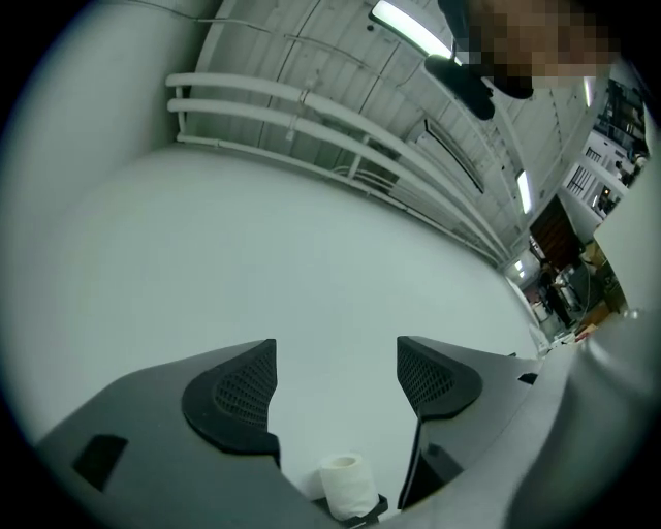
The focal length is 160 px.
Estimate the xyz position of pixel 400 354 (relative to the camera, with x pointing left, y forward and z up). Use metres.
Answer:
(-0.040, 0.080, -0.054)

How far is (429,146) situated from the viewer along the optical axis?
1018mm

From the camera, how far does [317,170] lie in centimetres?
100.3

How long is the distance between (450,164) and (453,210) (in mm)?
501

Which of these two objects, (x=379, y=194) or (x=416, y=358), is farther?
(x=379, y=194)

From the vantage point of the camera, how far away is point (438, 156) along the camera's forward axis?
1.081 metres

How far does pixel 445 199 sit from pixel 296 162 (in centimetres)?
143.8

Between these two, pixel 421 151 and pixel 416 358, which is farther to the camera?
pixel 421 151

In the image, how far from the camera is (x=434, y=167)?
1.079 metres

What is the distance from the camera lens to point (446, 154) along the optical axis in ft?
3.479

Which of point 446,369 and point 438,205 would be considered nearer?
point 446,369

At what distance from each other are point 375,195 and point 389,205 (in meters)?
0.266

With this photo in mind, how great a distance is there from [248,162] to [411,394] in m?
1.227

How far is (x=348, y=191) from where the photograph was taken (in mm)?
1163

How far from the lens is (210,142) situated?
2.320 ft

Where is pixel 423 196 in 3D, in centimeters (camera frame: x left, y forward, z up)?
(-89.3, 133.4, 65.9)

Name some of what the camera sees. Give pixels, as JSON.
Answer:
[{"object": "roll", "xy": [346, 486]}]

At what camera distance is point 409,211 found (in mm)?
1328
